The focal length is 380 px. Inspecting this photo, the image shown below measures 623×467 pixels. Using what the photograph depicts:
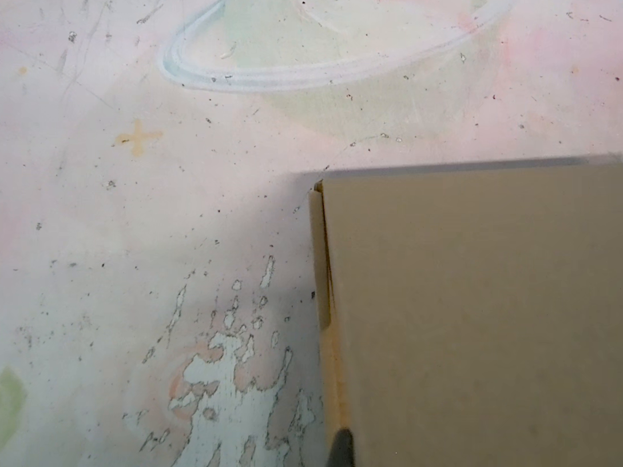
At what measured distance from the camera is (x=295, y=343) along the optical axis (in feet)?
0.631

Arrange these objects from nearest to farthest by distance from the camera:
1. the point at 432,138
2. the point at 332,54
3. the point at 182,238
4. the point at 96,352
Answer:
the point at 96,352 → the point at 182,238 → the point at 432,138 → the point at 332,54

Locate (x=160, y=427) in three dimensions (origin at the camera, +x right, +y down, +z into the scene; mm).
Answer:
(-65, 79, 180)

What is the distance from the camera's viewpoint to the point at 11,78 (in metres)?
0.247

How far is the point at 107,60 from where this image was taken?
253 millimetres

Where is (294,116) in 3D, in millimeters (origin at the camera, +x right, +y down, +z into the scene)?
(-10, -68, 241)

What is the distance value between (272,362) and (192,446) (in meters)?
0.045

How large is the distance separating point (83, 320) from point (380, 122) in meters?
0.188

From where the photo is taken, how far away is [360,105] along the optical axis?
24.5 centimetres

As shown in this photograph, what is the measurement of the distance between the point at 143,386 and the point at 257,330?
0.177 ft

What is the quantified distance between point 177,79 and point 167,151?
5.0cm

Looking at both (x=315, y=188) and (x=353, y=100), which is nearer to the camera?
(x=315, y=188)

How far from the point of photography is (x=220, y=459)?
0.176 m

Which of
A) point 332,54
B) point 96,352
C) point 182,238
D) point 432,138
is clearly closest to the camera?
point 96,352

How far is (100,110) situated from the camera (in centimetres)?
24.0

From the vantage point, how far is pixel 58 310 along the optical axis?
19.9 cm

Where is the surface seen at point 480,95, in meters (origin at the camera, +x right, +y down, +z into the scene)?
(0.117, -0.088, 0.250)

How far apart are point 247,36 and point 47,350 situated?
203mm

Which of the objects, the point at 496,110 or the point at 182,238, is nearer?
the point at 182,238

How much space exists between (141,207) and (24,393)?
91mm

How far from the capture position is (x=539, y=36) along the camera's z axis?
273mm

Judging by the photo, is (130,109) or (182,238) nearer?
(182,238)

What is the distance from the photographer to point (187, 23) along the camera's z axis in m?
0.266
